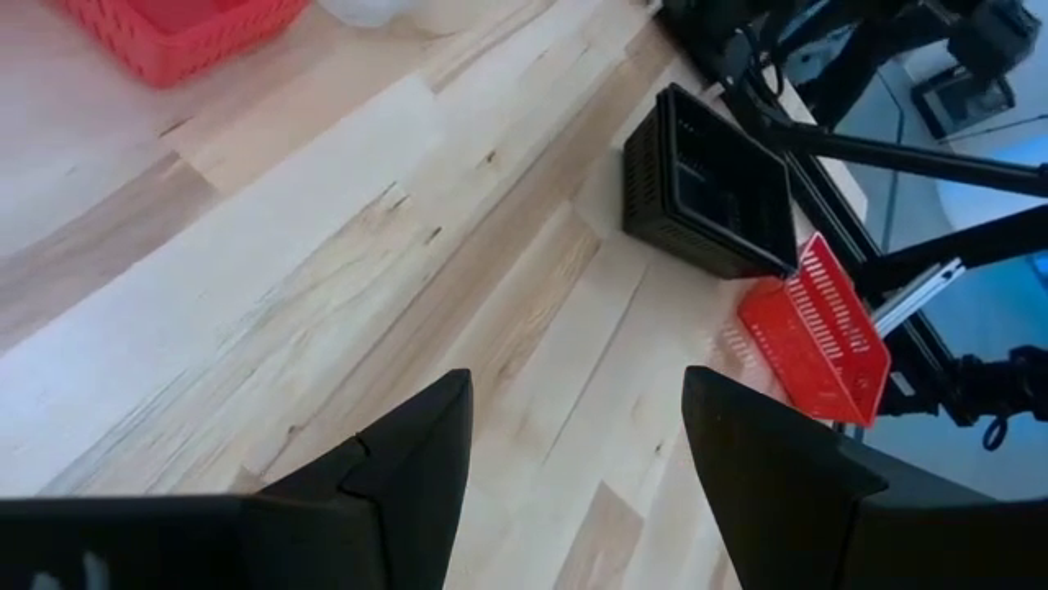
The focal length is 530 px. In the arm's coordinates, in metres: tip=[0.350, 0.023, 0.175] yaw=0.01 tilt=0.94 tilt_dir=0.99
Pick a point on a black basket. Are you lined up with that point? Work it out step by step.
Black basket: at (708, 182)
Spot straight below the gripper: (313, 460)
Offset right in the image ≈ 0.318 m
Offset up in the image ≈ 0.267 m
Image right, in the arm's axes = (cos(yaw), sin(yaw)) = (cos(0.01), sin(0.01)) = (1.000, 0.010)
Image up, in the arm's axes = (-sin(yaw), cos(yaw)) = (-0.010, 1.000)
Move = offset right × image right + offset up × image up = 0.318 × (1.000, 0.010) + 0.267 × (-0.010, 1.000) = (0.315, 0.270) m
New position = tip + move = (0.350, 0.023) + (0.315, 0.270) = (0.665, 0.293) m
Distance to move = √(0.315² + 0.270²) = 0.415 m
Lined up (within 0.02 m)? 0.415 ≥ 0.02, so no
